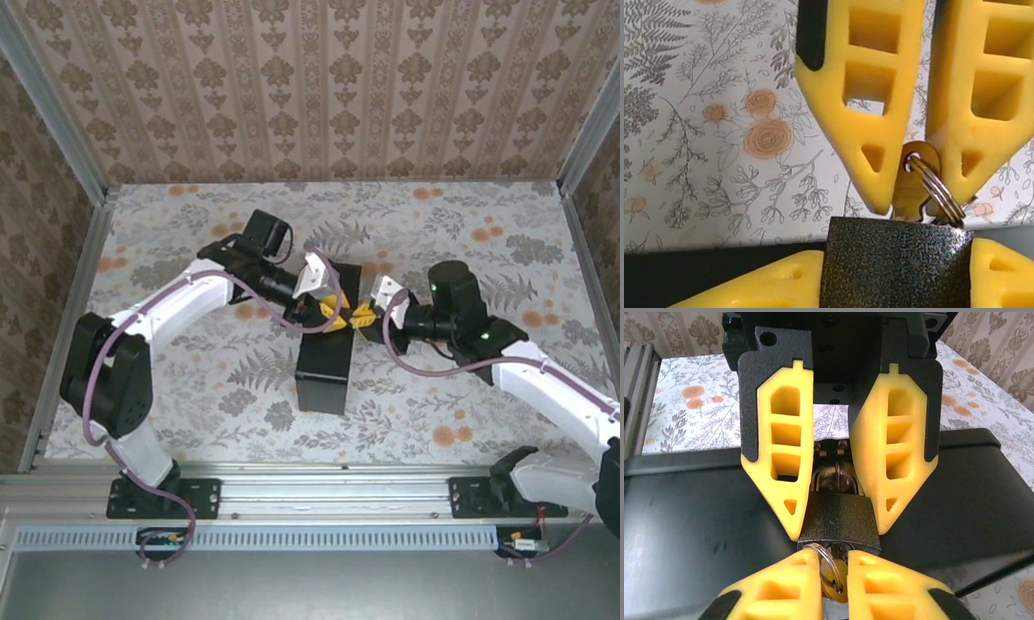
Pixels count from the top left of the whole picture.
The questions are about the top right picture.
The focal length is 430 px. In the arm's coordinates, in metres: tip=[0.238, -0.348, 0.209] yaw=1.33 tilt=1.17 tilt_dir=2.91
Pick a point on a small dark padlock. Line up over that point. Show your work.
Small dark padlock: at (896, 298)
Going straight down, the gripper lands at: (891, 268)
Gap right in the picture: about 0.000 m
Gap up in the picture: about -0.009 m
Picture right, in the arm's axes = (cos(yaw), sin(yaw)) = (cos(1.33), sin(1.33)) = (0.238, 0.971)
Picture up, in the arm's axes = (-sin(yaw), cos(yaw)) = (-0.971, 0.238)
Move = gap right * picture right + gap up * picture up = 0.000 * (0.238, 0.971) + (-0.009) * (-0.971, 0.238) = (0.009, -0.002) m
Goal = tip + move = (0.238, -0.348) + (0.009, -0.002) = (0.247, -0.350) m
Distance to move = sqrt(0.009^2 + (-0.002)^2) = 0.009 m
Lined up already (within 0.02 m)? 0.009 < 0.02, so yes
